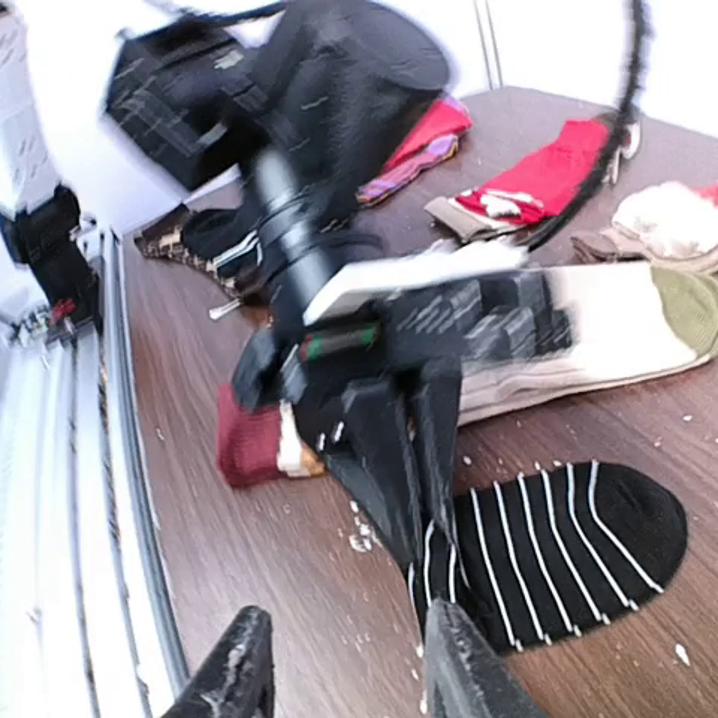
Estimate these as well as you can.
Input: sideways move needed to align with the black striped sock at x=566, y=546? A rough figure will do.
Output: Right 9 centimeters
Input: The black striped sock at x=566, y=546 — how far ahead of the fingertips along the approach axis? A rough figure will do.
Output: 8 centimeters
